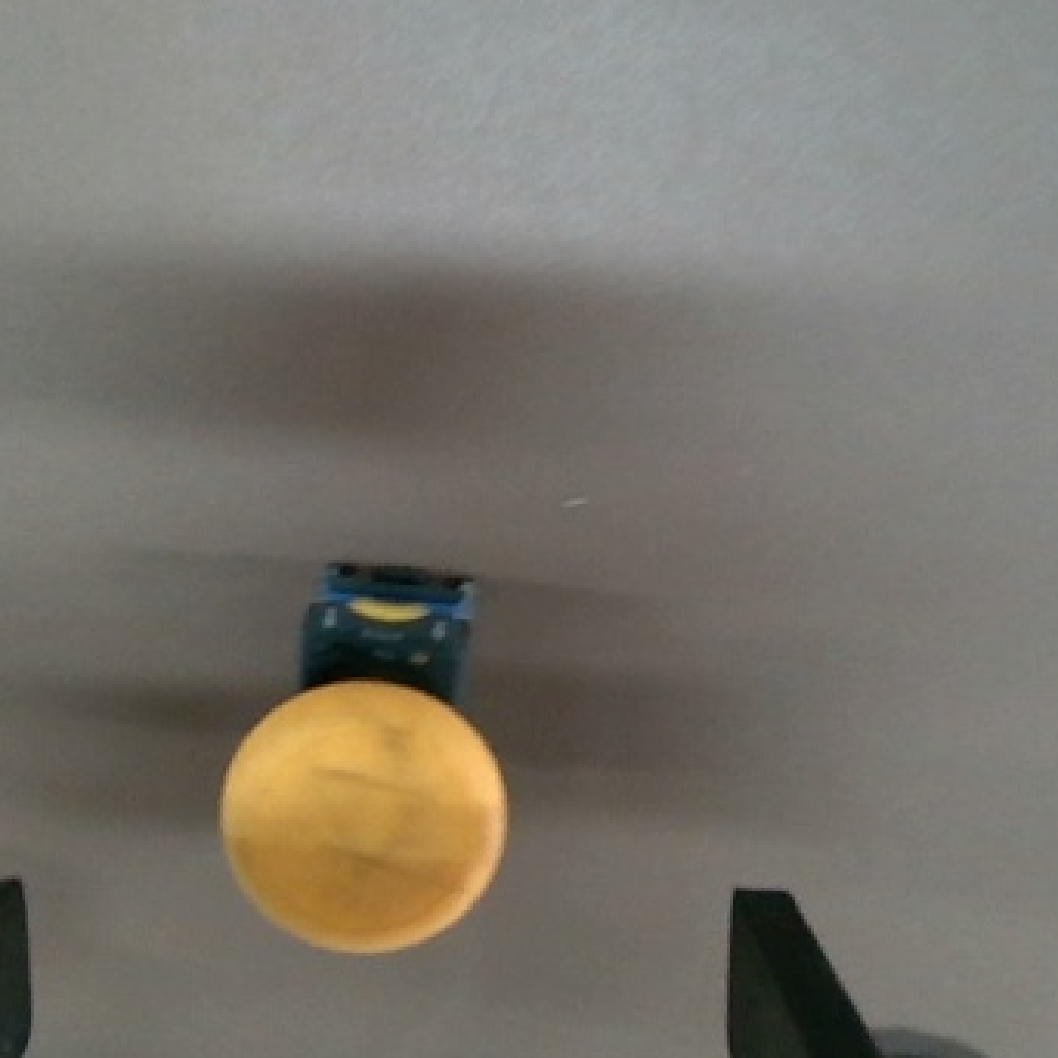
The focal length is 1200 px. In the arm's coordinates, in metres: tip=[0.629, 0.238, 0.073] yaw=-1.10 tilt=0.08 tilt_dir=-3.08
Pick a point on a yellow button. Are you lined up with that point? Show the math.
Yellow button: at (360, 796)
Where the gripper would land: (390, 919)
Offset right in the picture ≈ -0.004 m
Offset up in the picture ≈ 0.018 m
Picture right, in the arm's axes = (cos(yaw), sin(yaw)) = (cos(-1.10), sin(-1.10)) = (0.454, -0.891)
Picture up, in the arm's axes = (-sin(yaw), cos(yaw)) = (0.891, 0.454)
Move = offset right × picture right + offset up × picture up = -0.004 × (0.454, -0.891) + 0.018 × (0.891, 0.454) = (0.014, 0.012) m
New position = tip + move = (0.629, 0.238) + (0.014, 0.012) = (0.643, 0.250) m
Length of the move = √(0.014² + 0.012²) = 0.018 m
Lined up (within 0.02 m)? 0.018 < 0.02, so yes
